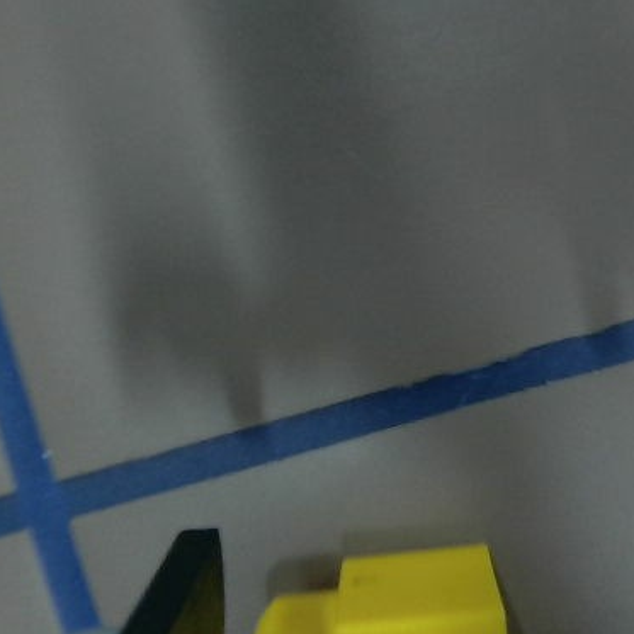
Where's the yellow block relative to you, gripper frame, all three ways (centimetres)?

1.1 centimeters to the left; 2.0 centimeters down; 1.0 centimeters forward

